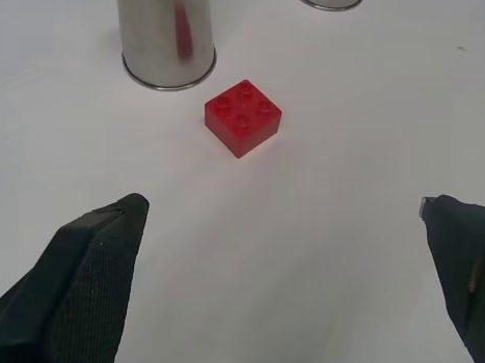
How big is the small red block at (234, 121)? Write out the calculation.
True size ≈ 3.6 cm
Edges: (216, 135), (267, 99)
Size in pixels = √((267 - 216)² + (135 - 99)²) = 62 px
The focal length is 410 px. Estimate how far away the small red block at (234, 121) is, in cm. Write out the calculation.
Depth = focal length · true size / size in pixels = 410 · 3.6 / 62 = 23.8 cm
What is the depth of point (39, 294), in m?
0.061
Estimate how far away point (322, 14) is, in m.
0.298
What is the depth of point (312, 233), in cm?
21.2
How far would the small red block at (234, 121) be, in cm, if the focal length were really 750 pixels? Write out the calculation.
Depth = focal length · true size / size in pixels = 750 · 3.6 / 62 = 43.5 cm
